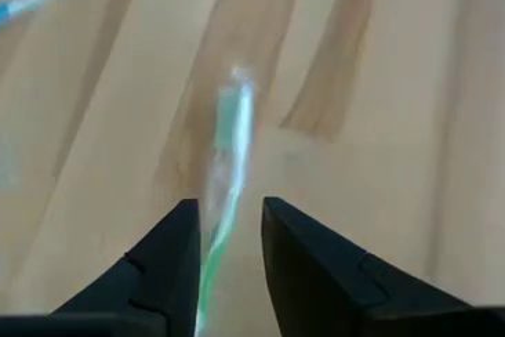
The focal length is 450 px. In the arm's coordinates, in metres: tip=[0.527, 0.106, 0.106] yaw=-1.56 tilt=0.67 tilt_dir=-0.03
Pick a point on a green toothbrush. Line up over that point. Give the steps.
Green toothbrush: at (224, 183)
Spot straight below the gripper: (211, 255)
Error right in the picture ≈ 0.006 m
Error up in the picture ≈ 0.034 m
Picture right, in the arm's axes = (cos(yaw), sin(yaw)) = (cos(-1.56), sin(-1.56)) = (0.011, -1.000)
Picture up, in the arm's axes = (-sin(yaw), cos(yaw)) = (1.000, 0.011)
Move = error right × picture right + error up × picture up = 0.006 × (0.011, -1.000) + 0.034 × (1.000, 0.011) = (0.034, -0.006) m
New position = tip + move = (0.527, 0.106) + (0.034, -0.006) = (0.561, 0.100) m
Distance to move = √(0.034² + (-0.006)²) = 0.035 m
Already lined up (within 0.02 m)? 0.035 ≥ 0.02, so no
